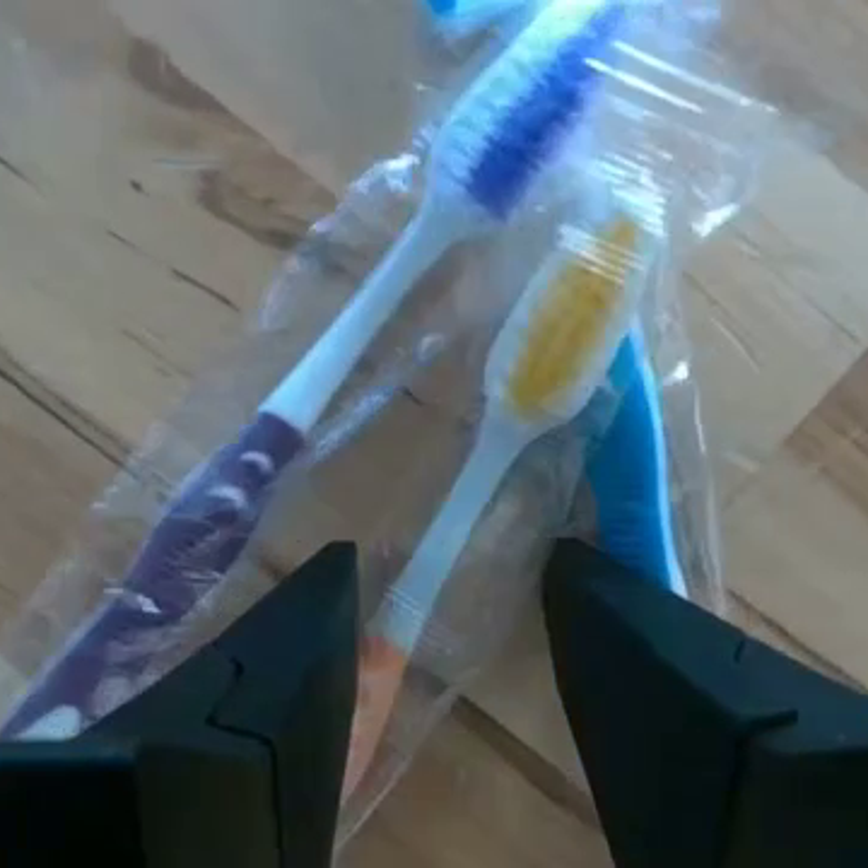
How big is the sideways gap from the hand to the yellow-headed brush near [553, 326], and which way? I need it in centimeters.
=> Right by 0.9 cm
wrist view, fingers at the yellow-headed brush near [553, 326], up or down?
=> Up
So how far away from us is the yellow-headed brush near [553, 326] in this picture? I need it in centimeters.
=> 9.1 cm
